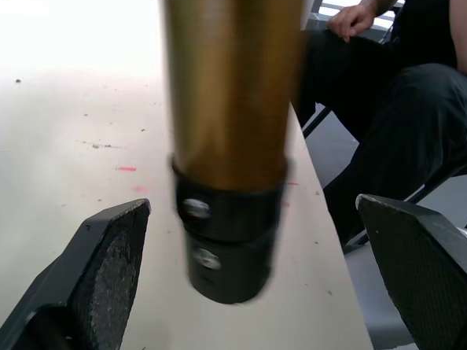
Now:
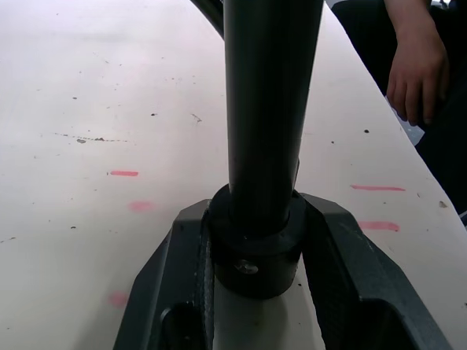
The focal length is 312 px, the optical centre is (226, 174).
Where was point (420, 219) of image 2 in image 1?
[303, 201]
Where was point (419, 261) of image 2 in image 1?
[297, 222]
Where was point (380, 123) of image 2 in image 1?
[292, 142]
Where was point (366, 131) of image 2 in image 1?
hidden
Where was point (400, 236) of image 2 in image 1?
[290, 209]
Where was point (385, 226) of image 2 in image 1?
[282, 204]
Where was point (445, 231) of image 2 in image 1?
[315, 208]
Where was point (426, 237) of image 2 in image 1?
[304, 210]
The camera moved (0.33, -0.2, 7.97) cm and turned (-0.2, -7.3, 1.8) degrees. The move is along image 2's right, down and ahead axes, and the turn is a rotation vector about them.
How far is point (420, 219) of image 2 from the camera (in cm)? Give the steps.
In image 1: (303, 201)
Lens distortion: small
Without the rotation = (303, 201) rotated by (0.2, 7.3, -1.8) degrees = (348, 198)
Parallax in x = 348 − 420 = -72 px
Pixels from centre = 348 − 226 = 122 px
Depth = (focal length × move right − pixels from centre × move ahead) ÷ parallax = (312 × 0.33 − 122 × 7.97) ÷ (-72) = (102.96 − 972.34) ÷ (-72) = -869.38 ÷ (-72) = 12.1 cm
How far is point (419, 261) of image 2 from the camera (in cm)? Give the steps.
In image 1: (297, 222)
Lens distortion: small
Without the rotation = (297, 222) rotated by (0.2, 7.3, -1.8) degrees = (342, 220)
Parallax in x = 342 − 419 = -77 px
Pixels from centre = 342 − 226 = 116 px
Depth = (focal length × move right − pixels from centre × move ahead) ÷ parallax = (312 × 0.33 − 116 × 7.97) ÷ (-77) = (102.96 − 924.52) ÷ (-77) = -821.56 ÷ (-77) = 10.7 cm
